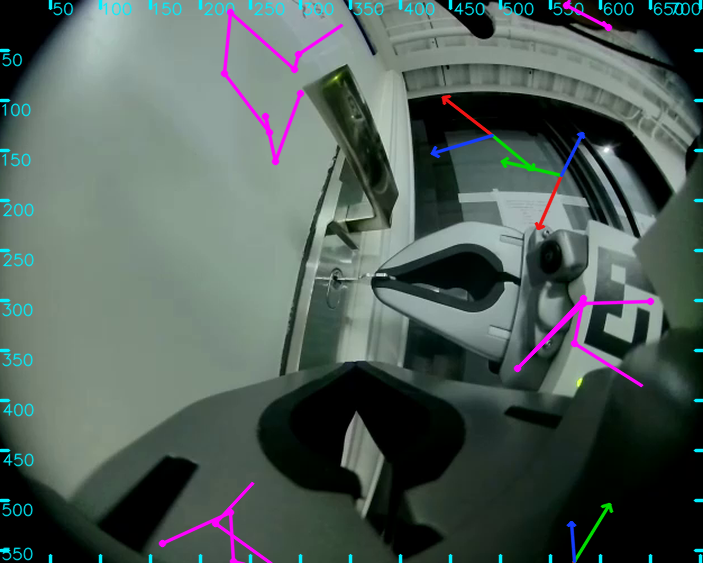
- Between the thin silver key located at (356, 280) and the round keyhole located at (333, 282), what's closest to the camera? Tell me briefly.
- The round keyhole, by the look of it.
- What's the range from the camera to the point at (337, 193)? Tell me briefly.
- 14.6 cm from the camera.
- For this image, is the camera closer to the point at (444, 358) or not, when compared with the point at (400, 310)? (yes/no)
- No.
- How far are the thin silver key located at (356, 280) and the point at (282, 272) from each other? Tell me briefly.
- Roughly 8.7 cm in a straight line.
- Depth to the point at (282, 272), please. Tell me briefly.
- Its depth is about 11.5 cm.
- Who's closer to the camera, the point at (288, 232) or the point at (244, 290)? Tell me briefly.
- That's the point at (244, 290).
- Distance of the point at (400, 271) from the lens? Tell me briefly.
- 12.2 cm, roughly.
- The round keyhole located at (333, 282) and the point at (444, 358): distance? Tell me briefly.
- Estimated: 49.6 cm.
